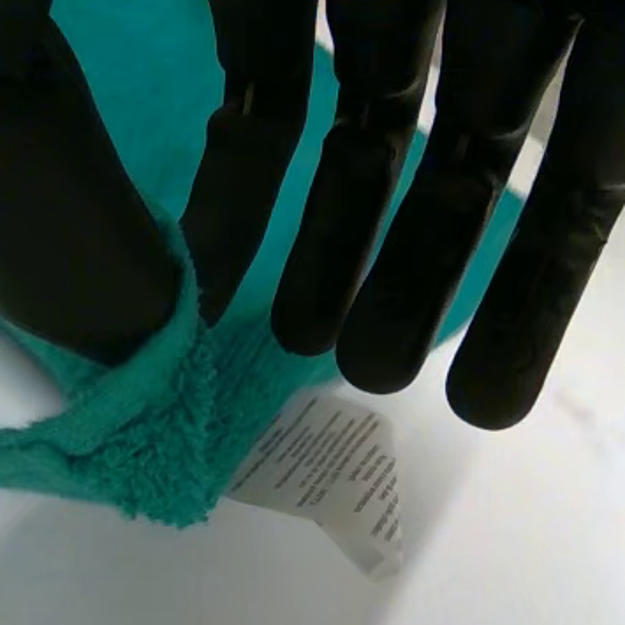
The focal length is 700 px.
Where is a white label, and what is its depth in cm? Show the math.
Position in the image: (330, 476)
Opposite edges: (265, 435), (401, 510)
Size in pixels = √((401 - 265)² + (510 - 435)²) = 155 px
Physical size ≈ 4.4 cm
Depth = focal length × physical size / size in pixels = 700 × 4.4 / 155 = 19.9 cm
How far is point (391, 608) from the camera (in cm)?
17.3
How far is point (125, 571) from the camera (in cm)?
14.9
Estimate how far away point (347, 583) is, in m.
0.17
